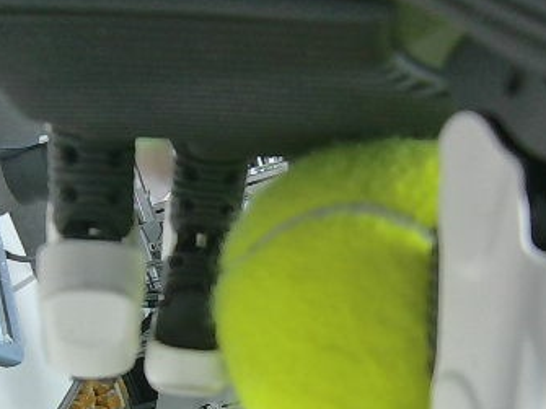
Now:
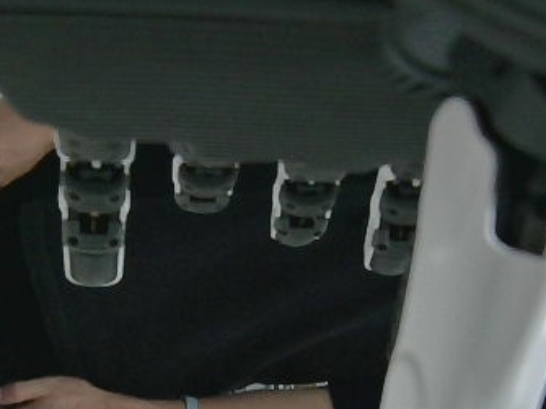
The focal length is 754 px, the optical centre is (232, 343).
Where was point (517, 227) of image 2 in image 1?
on the gripper
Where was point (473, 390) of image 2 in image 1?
moved
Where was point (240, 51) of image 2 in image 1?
on the gripper
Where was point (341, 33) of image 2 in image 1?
on the gripper
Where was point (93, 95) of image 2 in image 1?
on the gripper
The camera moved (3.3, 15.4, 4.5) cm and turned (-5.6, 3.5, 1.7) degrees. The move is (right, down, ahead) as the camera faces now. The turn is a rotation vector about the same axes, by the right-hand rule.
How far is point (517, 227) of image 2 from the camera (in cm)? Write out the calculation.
Match in image 1: it moves with the camera, so can't triangulate
Depth ≈ 7.9 cm
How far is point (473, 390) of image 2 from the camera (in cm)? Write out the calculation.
Match in image 1: it moved, so can't triangulate
Depth ≈ 9.3 cm
